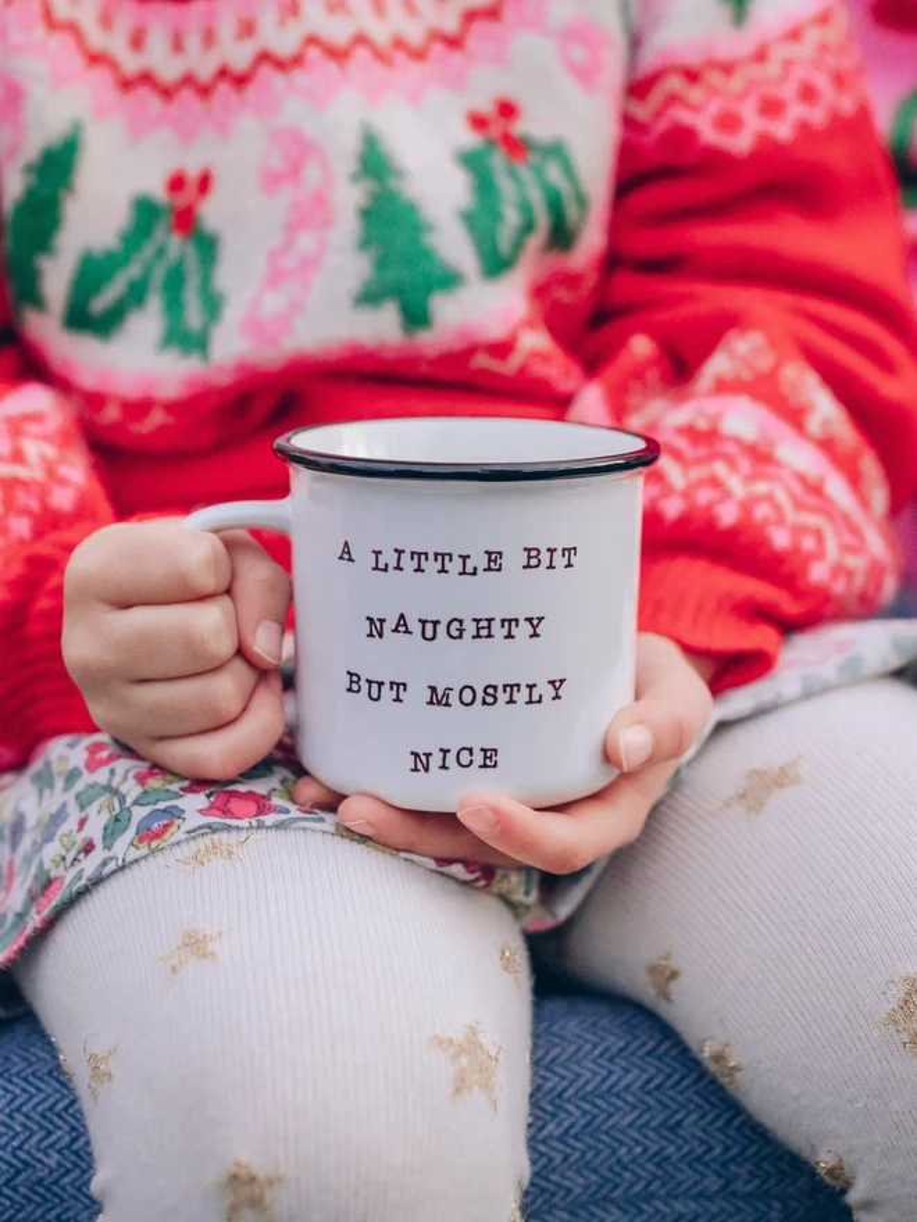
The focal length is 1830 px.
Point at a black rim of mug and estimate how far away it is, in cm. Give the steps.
Location: (466, 470)
Edges: (277, 453), (655, 461)
Apparent span = √((655 − 277)² + (461 − 453)²) = 378 px
Real span ≈ 8.6 cm
Distance from the camera = focal length × real span / apparent span = 1830 × 8.6 / 378 = 41.6 cm
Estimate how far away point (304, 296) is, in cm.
57.3
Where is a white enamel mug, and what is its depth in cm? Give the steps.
Location: (457, 601)
Edges: (441, 418), (478, 789)
Apparent span = √((478 − 441)² + (789 − 418)²) = 373 px
Real span ≈ 8.8 cm
Distance from the camera = focal length × real span / apparent span = 1830 × 8.8 / 373 = 43.2 cm
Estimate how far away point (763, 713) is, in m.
0.553
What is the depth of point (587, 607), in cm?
43.5
